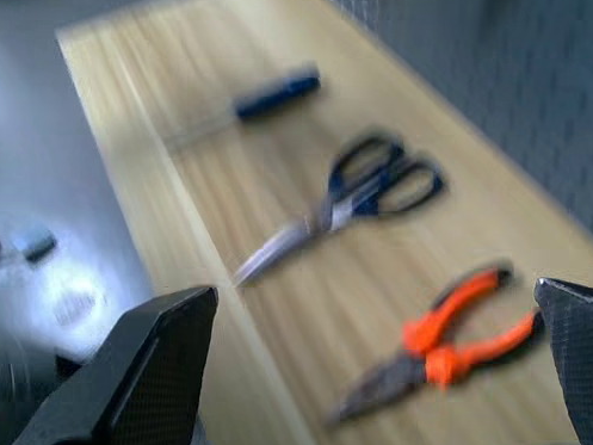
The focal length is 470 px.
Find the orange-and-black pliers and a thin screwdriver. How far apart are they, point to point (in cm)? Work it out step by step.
Orange-and-black pliers: pixel (426, 360), depth ≈ 28.3 cm
Thin screwdriver: pixel (251, 106), depth ≈ 42.6 cm
Gap in the image plane ≈ 24.1 cm
Depth gap = 42.6 - 28.3 = 14.3 cm
Total distance = √(gap in the image plane² + depth gap²) = √(24.1² + 14.3²) = 28.0 cm
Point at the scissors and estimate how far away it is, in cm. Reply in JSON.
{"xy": [378, 181], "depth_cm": 37.0}
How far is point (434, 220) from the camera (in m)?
0.346
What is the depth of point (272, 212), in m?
0.360
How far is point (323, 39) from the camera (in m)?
0.488
